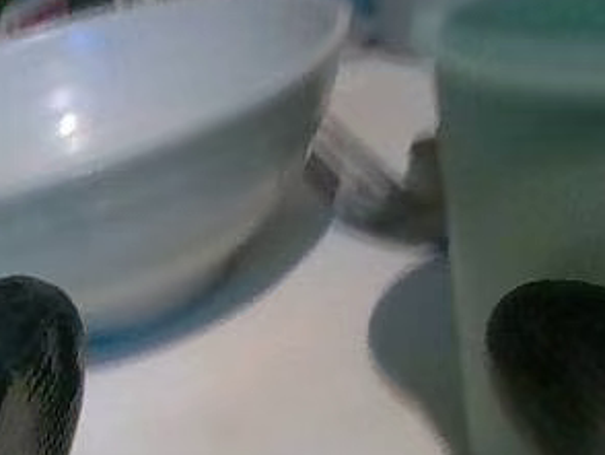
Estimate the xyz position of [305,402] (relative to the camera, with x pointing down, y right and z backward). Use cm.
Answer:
(4.0, 0.0, -18.7)

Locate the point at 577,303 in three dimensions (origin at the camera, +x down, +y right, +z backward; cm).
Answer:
(0.8, 2.9, -9.1)

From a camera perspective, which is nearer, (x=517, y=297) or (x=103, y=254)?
(x=517, y=297)

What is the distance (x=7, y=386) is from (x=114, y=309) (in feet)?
0.425

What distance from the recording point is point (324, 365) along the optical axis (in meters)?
0.198

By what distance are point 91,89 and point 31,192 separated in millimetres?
142

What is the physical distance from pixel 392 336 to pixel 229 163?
0.060 m

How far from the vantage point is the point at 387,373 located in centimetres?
18.9

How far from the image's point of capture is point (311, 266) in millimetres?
241

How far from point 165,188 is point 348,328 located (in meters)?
0.066

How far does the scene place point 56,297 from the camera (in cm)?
9.7

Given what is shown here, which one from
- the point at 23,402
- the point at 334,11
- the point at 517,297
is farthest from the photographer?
the point at 334,11

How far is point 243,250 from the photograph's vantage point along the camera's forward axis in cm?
25.6

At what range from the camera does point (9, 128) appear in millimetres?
278

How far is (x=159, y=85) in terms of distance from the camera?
28.2cm

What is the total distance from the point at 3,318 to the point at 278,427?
0.342 feet

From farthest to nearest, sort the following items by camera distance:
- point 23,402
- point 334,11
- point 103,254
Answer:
point 334,11 → point 103,254 → point 23,402

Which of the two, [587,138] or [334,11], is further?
[334,11]

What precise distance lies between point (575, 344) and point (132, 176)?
100 millimetres

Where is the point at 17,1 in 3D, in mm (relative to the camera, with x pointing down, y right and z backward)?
(-115, -145, -416)

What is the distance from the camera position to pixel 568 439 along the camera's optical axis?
0.277 ft

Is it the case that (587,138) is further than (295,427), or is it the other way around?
(295,427)

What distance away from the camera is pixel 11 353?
7.9 centimetres
